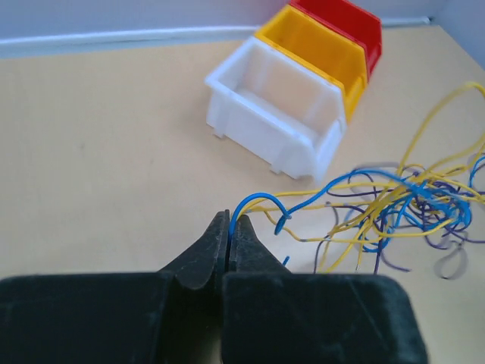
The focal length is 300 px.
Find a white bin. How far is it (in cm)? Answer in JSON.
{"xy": [271, 105], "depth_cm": 45.5}
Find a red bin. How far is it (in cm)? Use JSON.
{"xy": [349, 20], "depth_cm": 54.1}
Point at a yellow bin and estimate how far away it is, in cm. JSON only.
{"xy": [320, 49], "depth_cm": 48.3}
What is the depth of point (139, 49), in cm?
44.3
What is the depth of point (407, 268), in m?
0.380
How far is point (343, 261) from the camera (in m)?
0.361
